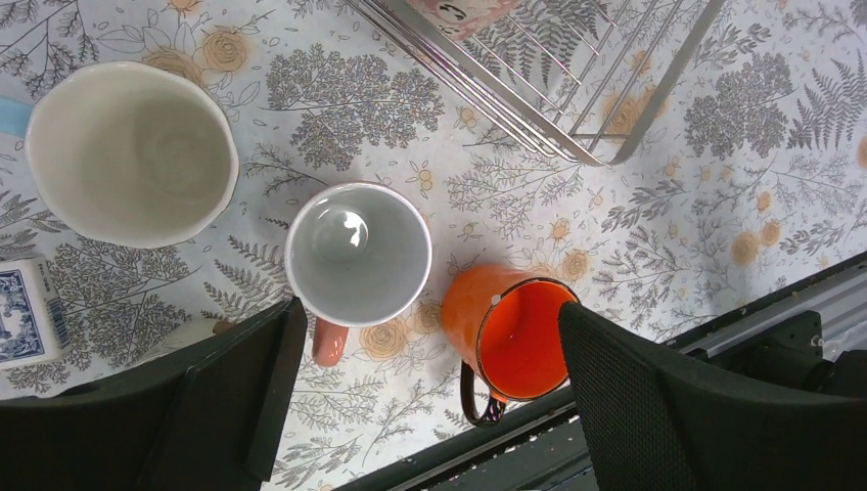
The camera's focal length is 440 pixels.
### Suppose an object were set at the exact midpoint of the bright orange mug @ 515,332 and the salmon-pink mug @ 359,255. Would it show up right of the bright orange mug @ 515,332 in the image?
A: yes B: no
B

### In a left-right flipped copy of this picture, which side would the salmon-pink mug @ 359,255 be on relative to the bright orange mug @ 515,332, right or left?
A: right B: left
A

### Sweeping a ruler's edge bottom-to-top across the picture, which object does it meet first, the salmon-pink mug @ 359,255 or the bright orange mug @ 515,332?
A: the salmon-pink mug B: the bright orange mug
B

